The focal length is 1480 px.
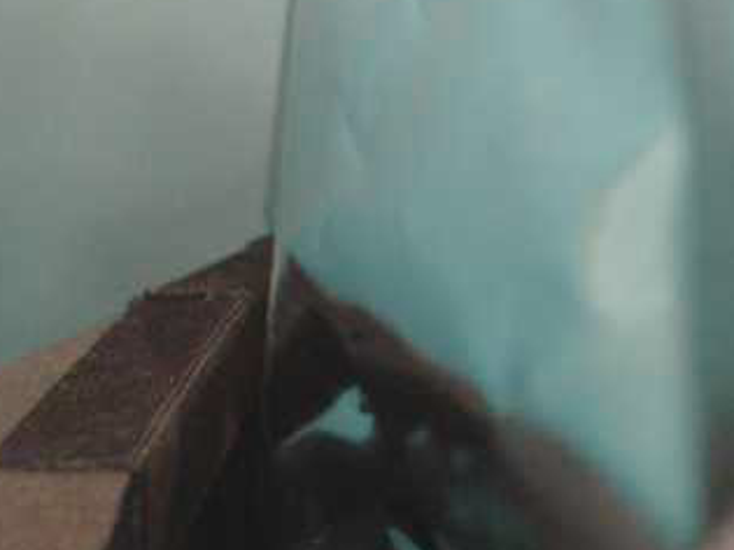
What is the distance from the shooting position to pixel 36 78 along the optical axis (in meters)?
0.200

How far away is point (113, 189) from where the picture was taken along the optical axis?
0.198 metres

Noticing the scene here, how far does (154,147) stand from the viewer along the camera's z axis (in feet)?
0.656

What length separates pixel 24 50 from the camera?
0.201 m

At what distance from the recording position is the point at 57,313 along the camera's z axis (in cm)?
19.4

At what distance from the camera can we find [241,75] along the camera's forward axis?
8.03 inches
